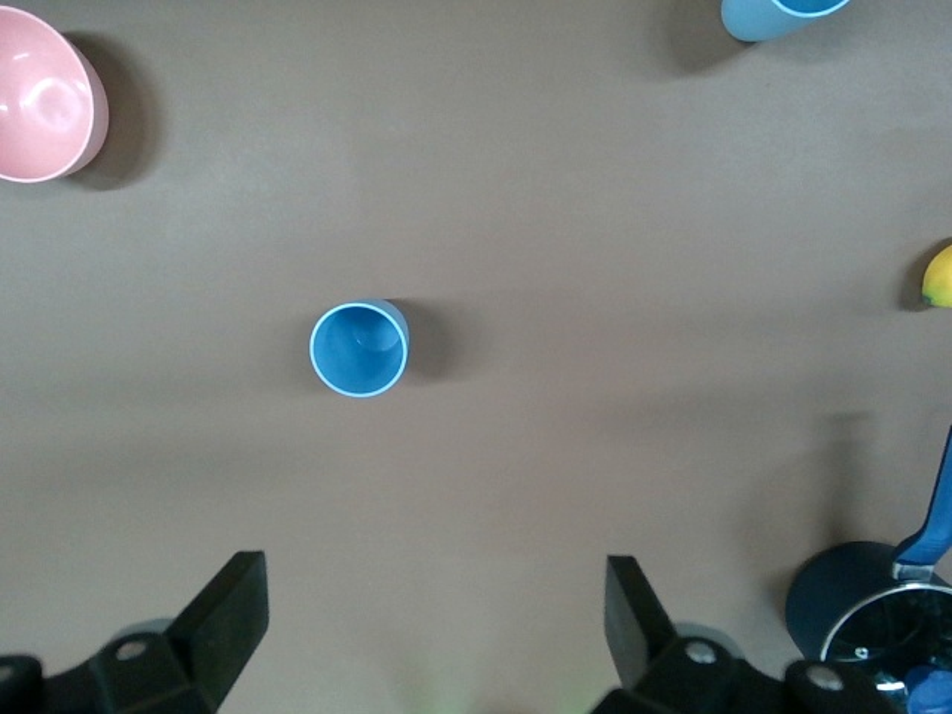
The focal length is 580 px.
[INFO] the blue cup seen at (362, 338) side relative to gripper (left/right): Left.
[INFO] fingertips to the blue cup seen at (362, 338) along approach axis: 0.413m.
